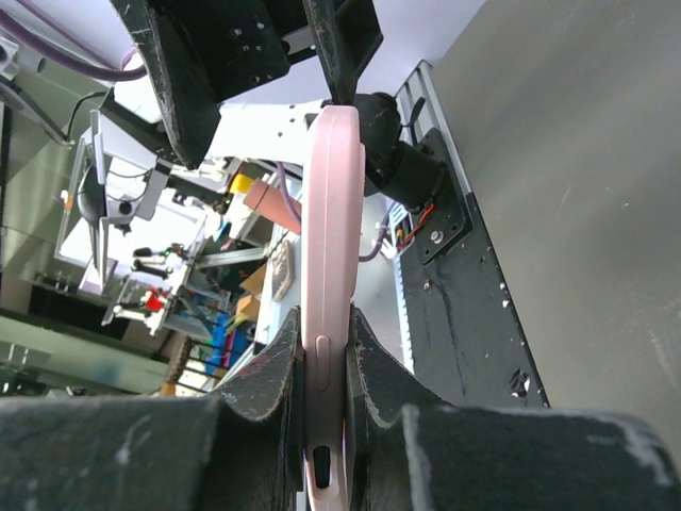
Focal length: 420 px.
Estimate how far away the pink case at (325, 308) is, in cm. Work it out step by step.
Real size ≈ 1.1 cm
Endpoints: (301, 307), (349, 309)
Apparent size = √((349 - 301)² + (309 - 307)²) = 48 px
Distance from the camera = focal length · real size / apparent size = 420 · 1.1 / 48 = 9.6 cm
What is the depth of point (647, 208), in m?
0.26
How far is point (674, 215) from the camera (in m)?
0.24
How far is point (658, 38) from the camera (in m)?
0.30
